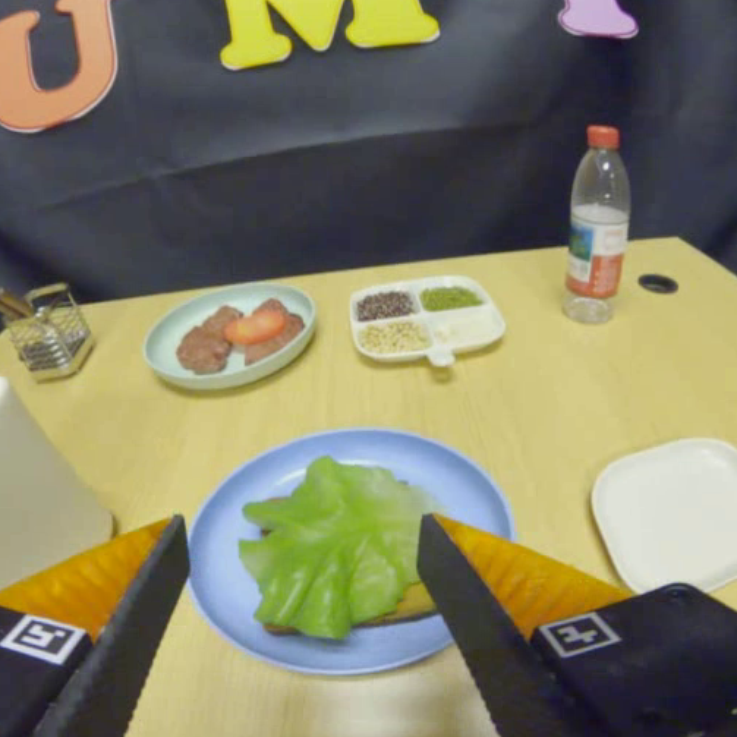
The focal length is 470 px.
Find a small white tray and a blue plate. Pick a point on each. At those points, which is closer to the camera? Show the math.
Small white tray: at (462, 328), depth ≈ 48.3 cm
Blue plate: at (384, 648), depth ≈ 19.2 cm
Depths: 19.2 < 48.3
Answer: blue plate
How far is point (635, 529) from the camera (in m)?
0.23
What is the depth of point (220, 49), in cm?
64.4
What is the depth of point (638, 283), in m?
0.52
